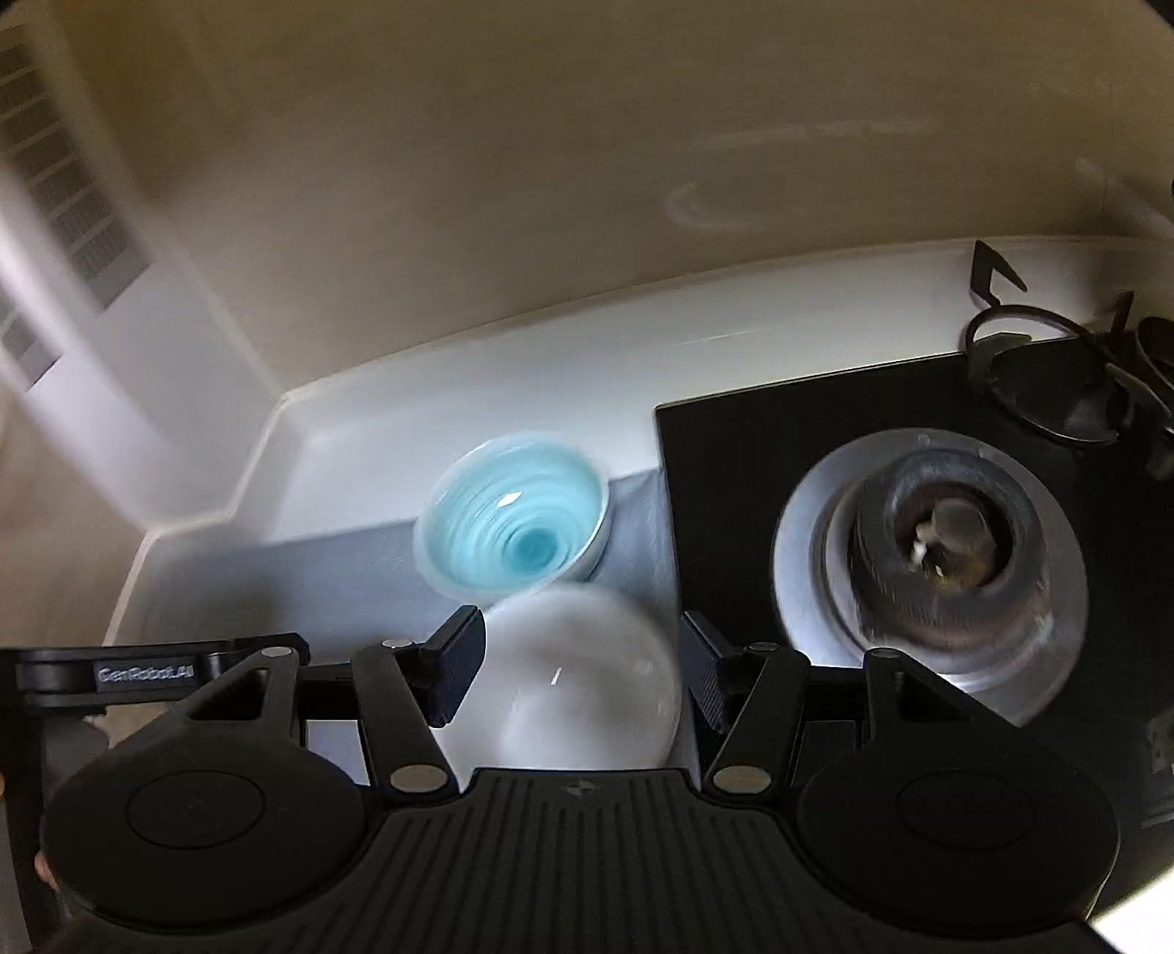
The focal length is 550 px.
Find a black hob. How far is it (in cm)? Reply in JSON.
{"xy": [735, 452], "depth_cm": 36.1}
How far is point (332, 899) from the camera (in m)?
0.036
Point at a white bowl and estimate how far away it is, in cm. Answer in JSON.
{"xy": [577, 687], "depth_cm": 25.3}
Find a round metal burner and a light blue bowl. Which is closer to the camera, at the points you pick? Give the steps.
Round metal burner: pixel (1000, 634), depth ≈ 20.9 cm
Light blue bowl: pixel (519, 514), depth ≈ 36.4 cm
Comparison: 20.9 < 36.4
Closer: round metal burner
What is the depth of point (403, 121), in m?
0.313
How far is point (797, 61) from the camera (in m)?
0.276
